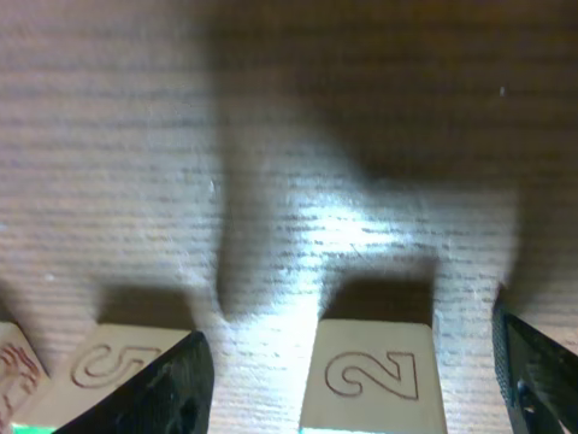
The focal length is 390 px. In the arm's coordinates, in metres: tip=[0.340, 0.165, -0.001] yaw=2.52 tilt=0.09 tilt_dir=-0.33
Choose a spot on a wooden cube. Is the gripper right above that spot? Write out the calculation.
Wooden cube: at (373, 391)
Where the gripper would land: (341, 358)
Error right in the picture ≈ 0.007 m
Error up in the picture ≈ 0.002 m
Picture right, in the arm's axes = (cos(yaw), sin(yaw)) = (cos(2.52), sin(2.52)) = (-0.813, 0.582)
Picture up, in the arm's axes = (-sin(yaw), cos(yaw)) = (-0.582, -0.813)
Move = error right × picture right + error up × picture up = 0.007 × (-0.813, 0.582) + 0.002 × (-0.582, -0.813) = (-0.007, 0.002) m
Goal = tip + move = (0.340, 0.165) + (-0.007, 0.002) = (0.333, 0.167) m
Distance to move = √((-0.007)² + 0.002²) = 0.007 m
Lined up (within 0.02 m)? 0.007 < 0.02, so yes
